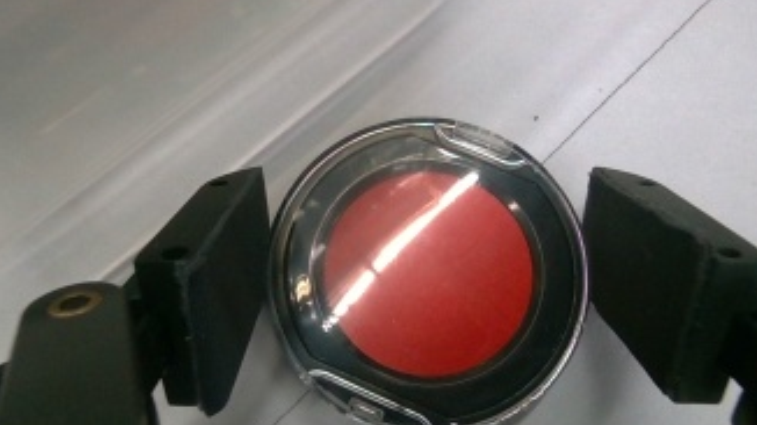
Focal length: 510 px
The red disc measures 1.5 inches across.
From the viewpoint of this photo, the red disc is 3.8 inches away.
